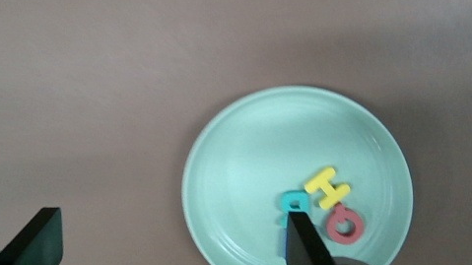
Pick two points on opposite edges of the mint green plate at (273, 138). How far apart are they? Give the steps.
Physical span: about 20.3 cm
Opposite edges: (187, 222), (403, 156)
Span in the image = sqrt((403 - 187)^2 + (222 - 156)^2) = 226 px
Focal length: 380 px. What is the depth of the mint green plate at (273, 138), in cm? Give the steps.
Depth = focal length * physical span / span in the image = 380 * 20.3 / 226 = 34.1 cm
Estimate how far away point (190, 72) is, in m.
0.368
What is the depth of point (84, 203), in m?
0.393
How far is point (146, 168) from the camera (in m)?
0.382
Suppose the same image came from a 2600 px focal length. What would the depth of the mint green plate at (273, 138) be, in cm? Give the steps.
Depth = focal length * physical span / span in the image = 2600 * 20.3 / 226 = 233.5 cm
